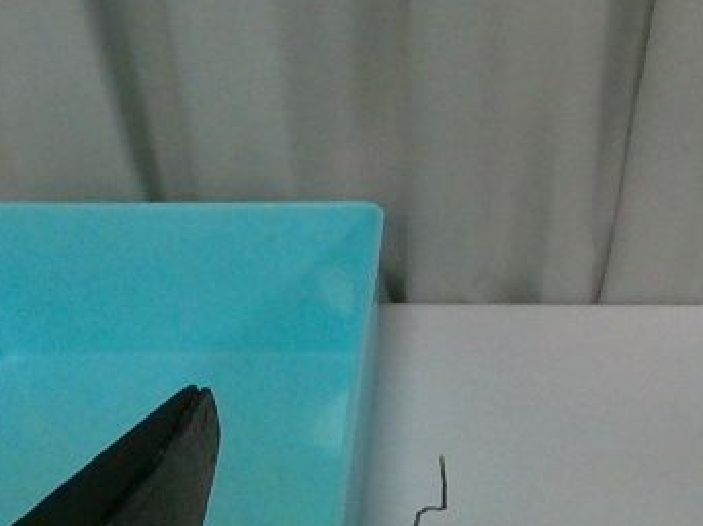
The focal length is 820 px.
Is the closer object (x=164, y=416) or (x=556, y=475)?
(x=164, y=416)

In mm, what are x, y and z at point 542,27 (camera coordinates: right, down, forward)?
(97, -121, 404)

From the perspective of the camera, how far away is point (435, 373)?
48.3 cm

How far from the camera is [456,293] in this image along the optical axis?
52.9cm

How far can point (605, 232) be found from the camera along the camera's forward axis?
0.49 metres

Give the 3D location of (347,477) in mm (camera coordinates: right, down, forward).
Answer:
(-1, 80, 313)

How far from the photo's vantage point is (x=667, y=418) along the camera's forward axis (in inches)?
17.47

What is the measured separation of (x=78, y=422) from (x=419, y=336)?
0.648ft

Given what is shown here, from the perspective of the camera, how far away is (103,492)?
0.08m

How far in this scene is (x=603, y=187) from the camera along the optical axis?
18.38 inches

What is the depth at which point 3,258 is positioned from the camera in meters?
0.48

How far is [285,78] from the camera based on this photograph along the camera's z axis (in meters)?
0.44

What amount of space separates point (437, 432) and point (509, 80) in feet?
0.64

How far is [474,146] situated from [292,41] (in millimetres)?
114

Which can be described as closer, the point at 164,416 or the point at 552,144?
the point at 164,416

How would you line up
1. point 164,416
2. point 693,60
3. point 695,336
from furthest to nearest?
point 695,336
point 693,60
point 164,416

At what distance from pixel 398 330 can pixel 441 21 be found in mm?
199

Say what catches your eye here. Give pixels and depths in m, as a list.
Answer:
- turquoise bin (54, 373): 0.506 m
- thin black squiggle (443, 484): 0.418 m
